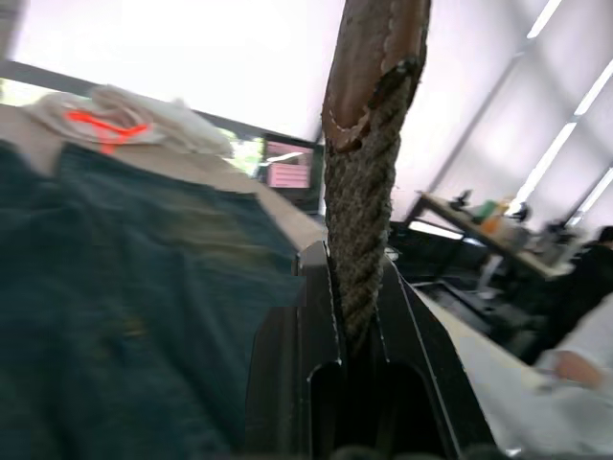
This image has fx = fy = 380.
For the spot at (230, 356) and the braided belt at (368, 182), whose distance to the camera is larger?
spot at (230, 356)
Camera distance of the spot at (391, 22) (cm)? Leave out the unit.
6.1
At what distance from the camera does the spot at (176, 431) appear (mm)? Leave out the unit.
203
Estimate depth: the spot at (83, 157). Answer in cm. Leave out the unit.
42.7
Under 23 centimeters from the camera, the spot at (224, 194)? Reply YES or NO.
NO.
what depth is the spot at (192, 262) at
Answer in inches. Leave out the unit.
13.9
